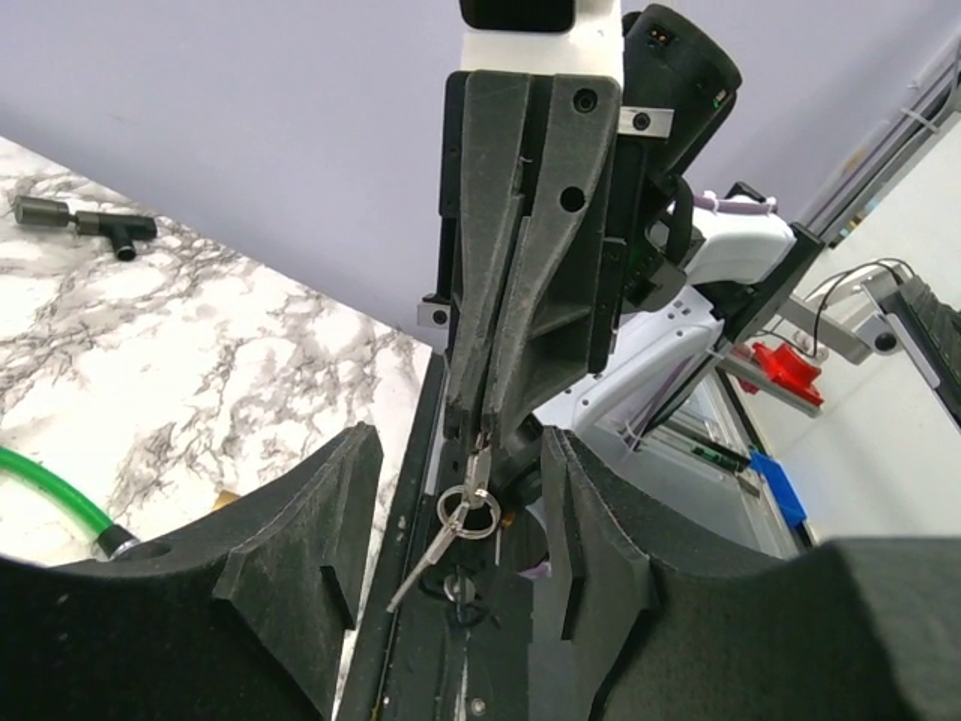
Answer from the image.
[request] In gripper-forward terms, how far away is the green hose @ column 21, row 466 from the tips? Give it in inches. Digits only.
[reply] 5.2
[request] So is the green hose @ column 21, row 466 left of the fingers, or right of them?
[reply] left
